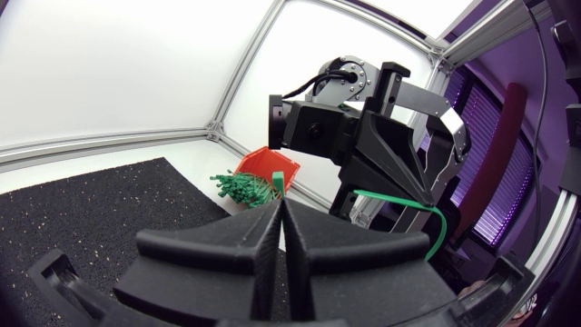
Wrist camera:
Q1. Is pixel (369, 50) or pixel (279, 69) the nearer one?
A1. pixel (369, 50)

Q2. Please report how much more distance separates the camera from pixel (217, 138) than from pixel (309, 139). [mm] Just the number.
A2. 679

Q3. Which is farther from the spot the photo was taken from, pixel (142, 169) or pixel (432, 182)?
A3. pixel (142, 169)

